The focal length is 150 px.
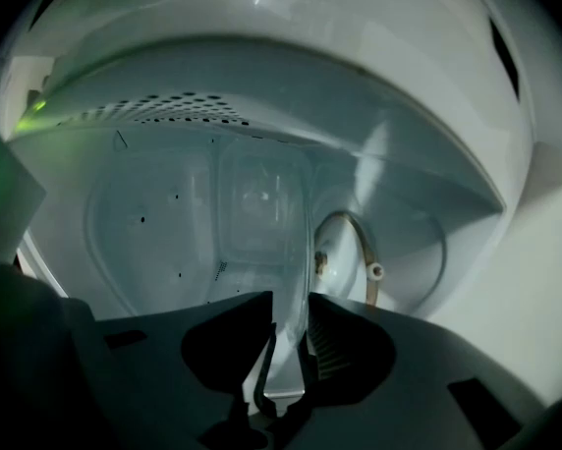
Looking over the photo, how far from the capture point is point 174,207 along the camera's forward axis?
170mm

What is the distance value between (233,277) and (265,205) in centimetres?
17.9

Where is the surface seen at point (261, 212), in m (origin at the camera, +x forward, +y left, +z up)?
(0.295, 0.038, 0.024)

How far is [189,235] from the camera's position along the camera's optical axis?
8.43 inches

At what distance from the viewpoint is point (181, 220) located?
0.189 metres

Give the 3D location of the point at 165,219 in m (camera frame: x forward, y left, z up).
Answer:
(0.157, 0.142, 0.005)

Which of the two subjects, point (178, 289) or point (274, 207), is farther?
point (274, 207)

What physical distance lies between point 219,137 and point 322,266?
245mm

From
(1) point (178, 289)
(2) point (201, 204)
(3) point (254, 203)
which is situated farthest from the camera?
(3) point (254, 203)

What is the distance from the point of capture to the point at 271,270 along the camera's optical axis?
350 millimetres

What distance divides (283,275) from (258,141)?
11.14 inches

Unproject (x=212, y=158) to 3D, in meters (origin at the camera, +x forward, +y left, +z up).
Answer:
(0.216, 0.111, 0.106)

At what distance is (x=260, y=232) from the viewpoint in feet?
1.041

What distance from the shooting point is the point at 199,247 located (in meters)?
0.249

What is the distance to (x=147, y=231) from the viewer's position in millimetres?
129

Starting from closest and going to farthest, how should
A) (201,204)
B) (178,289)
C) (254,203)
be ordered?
(178,289) < (201,204) < (254,203)

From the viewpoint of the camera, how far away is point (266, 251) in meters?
0.341

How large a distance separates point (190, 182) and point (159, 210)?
0.207 ft

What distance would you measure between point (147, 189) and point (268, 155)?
7.21 inches

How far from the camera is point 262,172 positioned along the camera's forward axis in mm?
254

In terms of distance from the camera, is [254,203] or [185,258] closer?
[185,258]

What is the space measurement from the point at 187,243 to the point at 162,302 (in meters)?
0.093

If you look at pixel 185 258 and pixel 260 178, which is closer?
pixel 185 258
